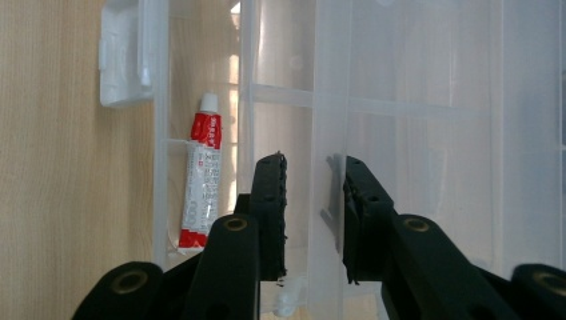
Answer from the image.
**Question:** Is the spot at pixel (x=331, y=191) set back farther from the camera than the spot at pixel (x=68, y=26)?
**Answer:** No

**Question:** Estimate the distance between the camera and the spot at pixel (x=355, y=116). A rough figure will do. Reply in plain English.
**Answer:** 175 mm from the camera.

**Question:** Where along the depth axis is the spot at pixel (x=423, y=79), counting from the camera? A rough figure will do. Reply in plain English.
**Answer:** 189 mm from the camera.

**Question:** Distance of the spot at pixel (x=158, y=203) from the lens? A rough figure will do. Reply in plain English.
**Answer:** About 239 mm.

